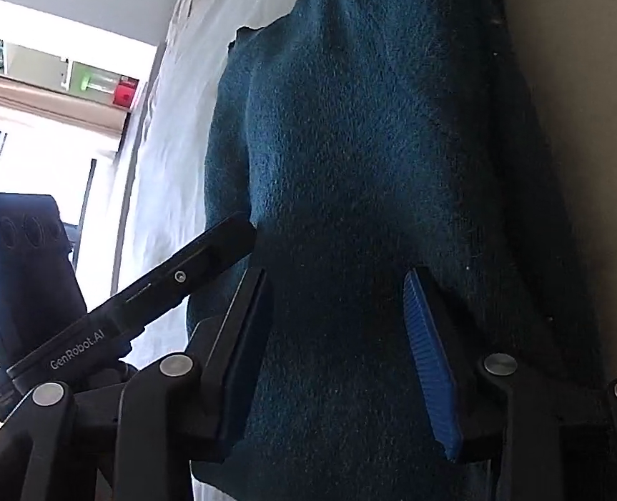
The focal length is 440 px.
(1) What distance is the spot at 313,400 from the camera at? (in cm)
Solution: 16.5
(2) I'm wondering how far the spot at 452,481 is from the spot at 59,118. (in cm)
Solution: 313.5
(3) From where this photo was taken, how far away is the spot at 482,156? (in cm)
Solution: 11.1
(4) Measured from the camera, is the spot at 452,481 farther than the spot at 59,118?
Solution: No.
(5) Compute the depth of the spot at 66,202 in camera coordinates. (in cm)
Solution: 279.3
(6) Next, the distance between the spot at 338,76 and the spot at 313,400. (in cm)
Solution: 13.0
